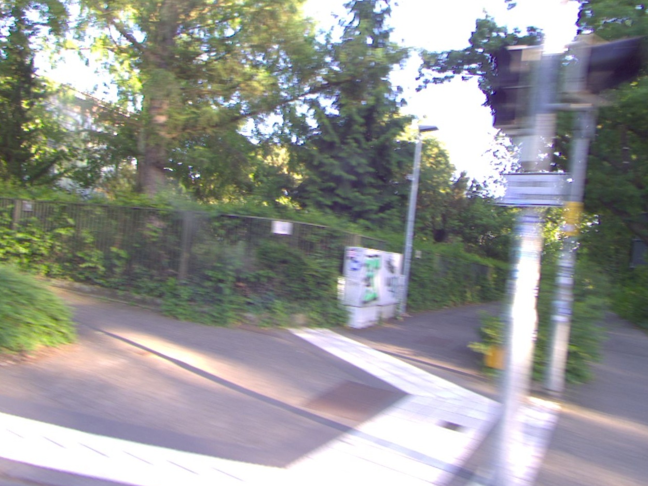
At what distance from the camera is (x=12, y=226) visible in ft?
37.2

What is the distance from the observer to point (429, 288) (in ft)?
51.0

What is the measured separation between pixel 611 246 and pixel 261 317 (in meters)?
33.3

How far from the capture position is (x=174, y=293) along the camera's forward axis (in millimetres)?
8701

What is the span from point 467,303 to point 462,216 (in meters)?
22.6

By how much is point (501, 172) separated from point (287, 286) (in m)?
5.85

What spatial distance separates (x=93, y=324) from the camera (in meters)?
7.49

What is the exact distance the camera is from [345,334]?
901 centimetres

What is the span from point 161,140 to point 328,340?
604 centimetres

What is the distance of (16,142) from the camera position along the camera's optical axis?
16.6m

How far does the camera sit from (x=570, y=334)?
7430 millimetres

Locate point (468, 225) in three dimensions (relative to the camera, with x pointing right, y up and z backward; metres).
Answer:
(12.51, 1.41, -45.43)

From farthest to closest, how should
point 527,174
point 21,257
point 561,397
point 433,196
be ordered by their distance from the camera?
point 433,196 > point 21,257 > point 561,397 > point 527,174

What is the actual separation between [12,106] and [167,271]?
35.2 feet

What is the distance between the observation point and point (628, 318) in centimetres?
2394

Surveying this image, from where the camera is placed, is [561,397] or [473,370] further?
[473,370]

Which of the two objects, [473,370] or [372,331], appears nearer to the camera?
[473,370]

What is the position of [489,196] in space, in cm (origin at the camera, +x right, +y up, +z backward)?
(1501, 402, -4776)

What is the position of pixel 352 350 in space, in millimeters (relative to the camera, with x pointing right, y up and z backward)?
(419, -1582, -7737)

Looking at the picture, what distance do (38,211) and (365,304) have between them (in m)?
7.35

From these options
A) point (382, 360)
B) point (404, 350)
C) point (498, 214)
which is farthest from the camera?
point (498, 214)

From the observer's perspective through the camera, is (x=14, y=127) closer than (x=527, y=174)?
No

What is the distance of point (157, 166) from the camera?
1181 cm
